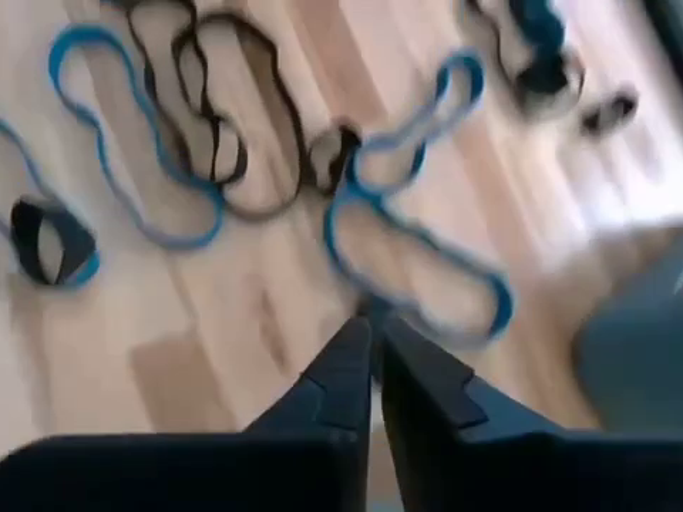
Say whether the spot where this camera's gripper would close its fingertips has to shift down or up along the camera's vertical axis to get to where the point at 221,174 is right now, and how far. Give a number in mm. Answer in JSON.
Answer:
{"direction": "up", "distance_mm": 71}

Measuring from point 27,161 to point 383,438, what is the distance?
0.887 ft

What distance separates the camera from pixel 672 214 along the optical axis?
16.34 inches

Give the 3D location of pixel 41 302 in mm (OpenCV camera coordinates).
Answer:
(-164, 25, 250)

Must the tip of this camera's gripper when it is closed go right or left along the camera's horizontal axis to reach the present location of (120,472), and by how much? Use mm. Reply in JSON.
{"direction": "left", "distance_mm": 26}

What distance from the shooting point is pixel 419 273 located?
1.067ft

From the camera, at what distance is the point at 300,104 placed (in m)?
0.323

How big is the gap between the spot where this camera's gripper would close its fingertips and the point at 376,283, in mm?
205

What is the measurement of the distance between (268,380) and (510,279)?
0.633 ft

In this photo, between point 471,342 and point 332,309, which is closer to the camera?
point 332,309

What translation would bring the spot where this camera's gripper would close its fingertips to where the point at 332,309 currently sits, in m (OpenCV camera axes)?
(-0.015, 0.016, 0.191)

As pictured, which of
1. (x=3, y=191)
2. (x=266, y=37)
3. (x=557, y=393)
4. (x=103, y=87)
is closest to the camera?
(x=3, y=191)

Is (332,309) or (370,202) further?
(370,202)

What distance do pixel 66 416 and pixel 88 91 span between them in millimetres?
190

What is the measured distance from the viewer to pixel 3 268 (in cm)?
24.7

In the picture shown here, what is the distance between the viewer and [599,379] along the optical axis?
0.325 m

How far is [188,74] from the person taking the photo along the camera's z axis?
0.301 meters

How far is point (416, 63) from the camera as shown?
1.185ft

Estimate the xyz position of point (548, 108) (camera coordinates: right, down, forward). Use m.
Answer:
(0.173, -0.123, 0.386)

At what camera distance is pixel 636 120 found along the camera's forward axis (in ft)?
1.396

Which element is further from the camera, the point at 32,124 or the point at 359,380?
the point at 32,124

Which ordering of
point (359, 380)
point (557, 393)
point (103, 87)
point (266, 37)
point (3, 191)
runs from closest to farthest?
point (359, 380) < point (3, 191) < point (103, 87) < point (266, 37) < point (557, 393)

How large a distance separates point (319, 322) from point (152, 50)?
8.15 inches

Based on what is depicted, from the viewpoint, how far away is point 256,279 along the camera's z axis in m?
0.289

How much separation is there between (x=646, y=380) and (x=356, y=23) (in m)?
0.317

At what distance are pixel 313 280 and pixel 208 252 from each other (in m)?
0.069

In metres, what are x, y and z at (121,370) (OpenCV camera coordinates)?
(-0.123, 0.064, 0.256)
